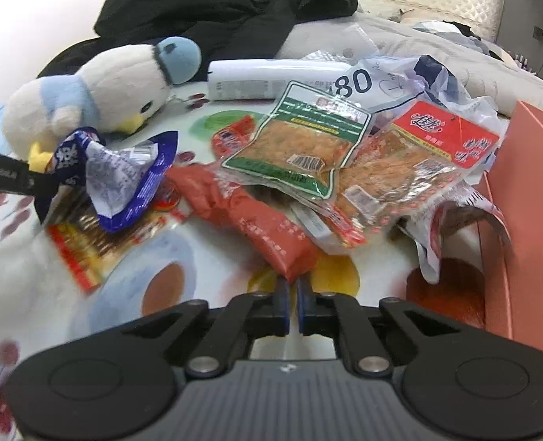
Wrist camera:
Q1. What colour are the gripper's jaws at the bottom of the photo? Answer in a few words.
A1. Black

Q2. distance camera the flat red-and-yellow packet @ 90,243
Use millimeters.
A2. 205 mm

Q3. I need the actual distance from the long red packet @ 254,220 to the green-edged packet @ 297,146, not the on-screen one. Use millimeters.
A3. 125 mm

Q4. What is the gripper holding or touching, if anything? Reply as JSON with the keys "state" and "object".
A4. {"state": "touching or holding", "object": "long reddish packet"}

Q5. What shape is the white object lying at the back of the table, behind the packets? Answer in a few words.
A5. A long cylinder

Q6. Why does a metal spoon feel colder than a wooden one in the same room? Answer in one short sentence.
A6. Metal conducts heat away from your hand faster than wood does.

